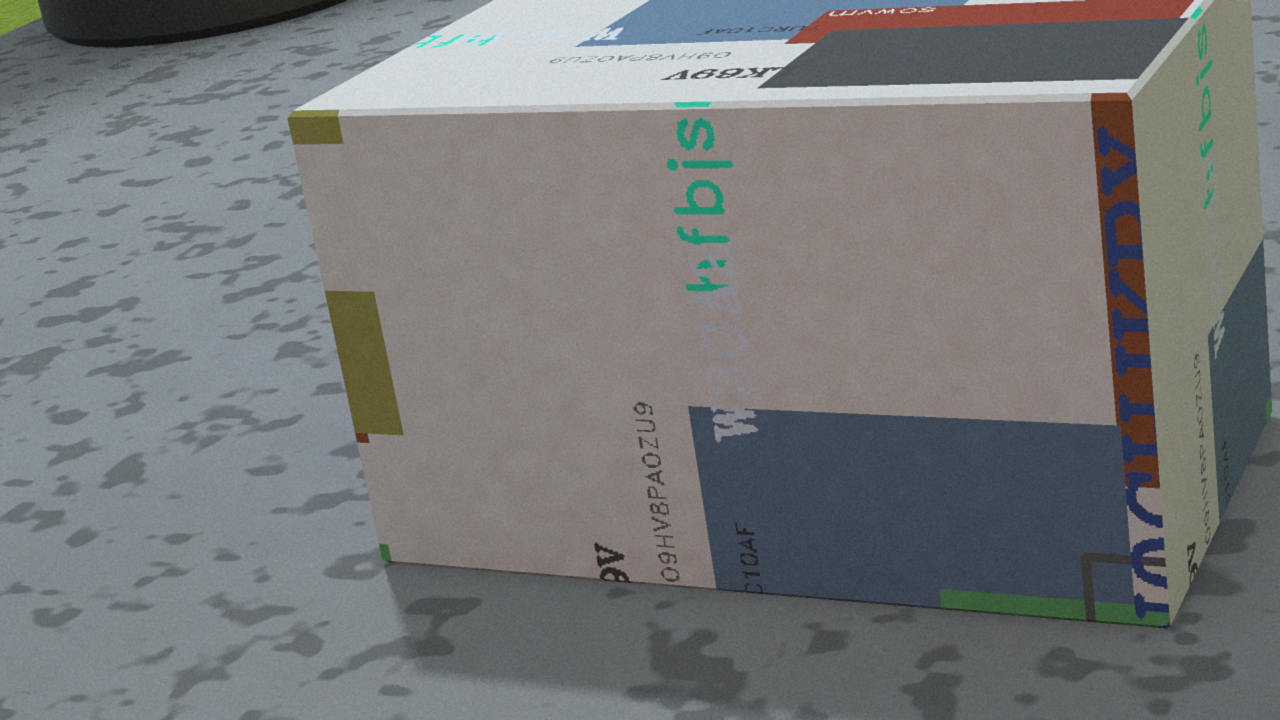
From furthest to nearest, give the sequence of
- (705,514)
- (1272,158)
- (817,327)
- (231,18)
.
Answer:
(231,18)
(1272,158)
(705,514)
(817,327)

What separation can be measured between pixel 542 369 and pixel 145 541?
3.61 inches

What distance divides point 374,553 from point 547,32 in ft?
0.290

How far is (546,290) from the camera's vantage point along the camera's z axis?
1.074 feet

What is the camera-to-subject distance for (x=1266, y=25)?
1.902 ft

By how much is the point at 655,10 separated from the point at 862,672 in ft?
0.377

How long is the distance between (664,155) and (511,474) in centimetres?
6.1

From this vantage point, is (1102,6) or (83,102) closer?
(1102,6)

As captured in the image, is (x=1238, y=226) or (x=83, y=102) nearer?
(x=1238, y=226)

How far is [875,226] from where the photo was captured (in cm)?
30.0

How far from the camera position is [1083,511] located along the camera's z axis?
0.998 feet

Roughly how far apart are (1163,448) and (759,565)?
6.4 centimetres

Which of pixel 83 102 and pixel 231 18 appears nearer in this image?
pixel 83 102

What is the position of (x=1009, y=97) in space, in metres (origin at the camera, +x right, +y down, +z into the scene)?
(0.047, -0.033, 0.286)

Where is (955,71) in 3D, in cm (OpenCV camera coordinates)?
(4.2, -3.8, 30.0)

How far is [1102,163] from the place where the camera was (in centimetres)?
28.3

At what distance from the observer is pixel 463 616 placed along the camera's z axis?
0.341m

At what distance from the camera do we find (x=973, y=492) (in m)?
0.310

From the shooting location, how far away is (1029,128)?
0.937 feet

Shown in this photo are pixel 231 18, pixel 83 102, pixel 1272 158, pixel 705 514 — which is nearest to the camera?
pixel 705 514

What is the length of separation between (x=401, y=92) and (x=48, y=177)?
0.315 metres

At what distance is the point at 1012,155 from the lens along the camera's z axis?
0.288 metres

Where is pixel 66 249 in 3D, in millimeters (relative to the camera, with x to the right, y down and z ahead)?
(-141, -27, 555)
